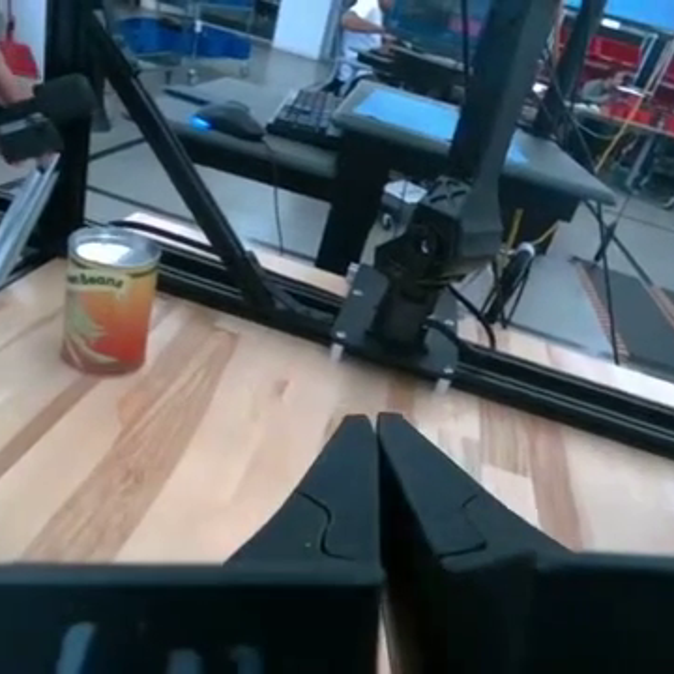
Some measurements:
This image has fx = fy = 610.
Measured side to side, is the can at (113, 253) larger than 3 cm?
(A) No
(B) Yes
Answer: (B)
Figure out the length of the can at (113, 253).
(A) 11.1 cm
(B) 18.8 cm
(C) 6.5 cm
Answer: (A)
